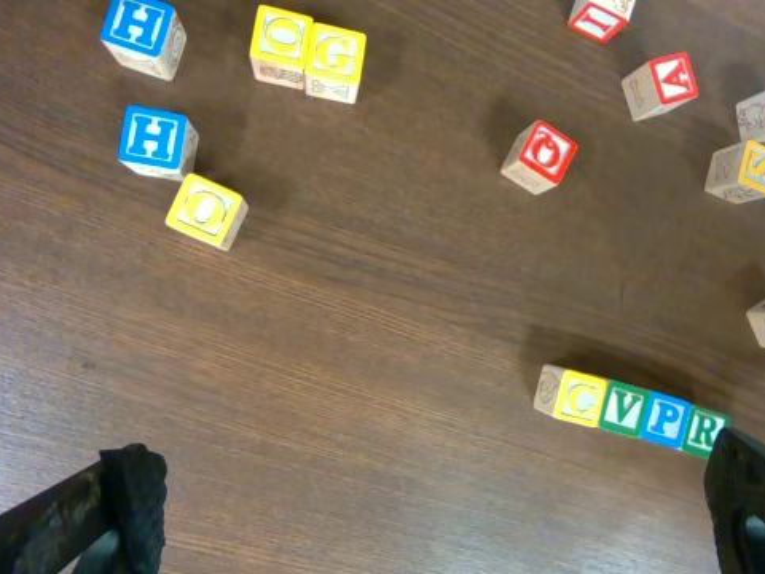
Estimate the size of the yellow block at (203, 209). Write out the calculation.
Physical size ~ 3.5 cm
Edge pixels: (175, 197), (238, 225)
Apparent size = sqrt((238 - 175)**2 + (225 - 197)**2) = 69 px
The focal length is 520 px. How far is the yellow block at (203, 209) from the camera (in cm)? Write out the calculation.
Distance = focal length * physical size / apparent size = 520 * 3.5 / 69 = 26.4 cm
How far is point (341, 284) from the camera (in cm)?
31.5
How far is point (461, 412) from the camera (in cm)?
32.6
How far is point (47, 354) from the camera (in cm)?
28.2
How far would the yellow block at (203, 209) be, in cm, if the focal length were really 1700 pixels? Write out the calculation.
Distance = focal length * physical size / apparent size = 1700 * 3.5 / 69 = 86.2 cm
